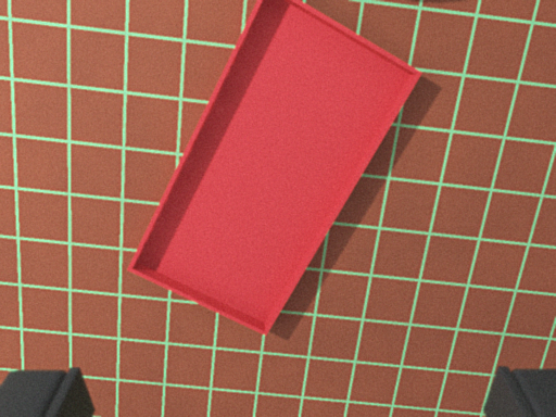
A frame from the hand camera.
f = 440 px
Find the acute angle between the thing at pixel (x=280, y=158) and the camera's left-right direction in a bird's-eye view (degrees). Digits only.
62

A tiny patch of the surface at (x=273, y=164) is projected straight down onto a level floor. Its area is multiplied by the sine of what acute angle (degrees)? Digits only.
90

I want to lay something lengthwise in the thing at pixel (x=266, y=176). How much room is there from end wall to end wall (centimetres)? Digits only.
14.1

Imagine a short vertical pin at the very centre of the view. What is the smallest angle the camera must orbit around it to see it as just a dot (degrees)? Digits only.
15

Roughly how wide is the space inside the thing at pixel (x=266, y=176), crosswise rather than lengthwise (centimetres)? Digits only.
7.2

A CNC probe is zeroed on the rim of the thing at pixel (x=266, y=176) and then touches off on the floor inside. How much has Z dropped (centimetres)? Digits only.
0.9

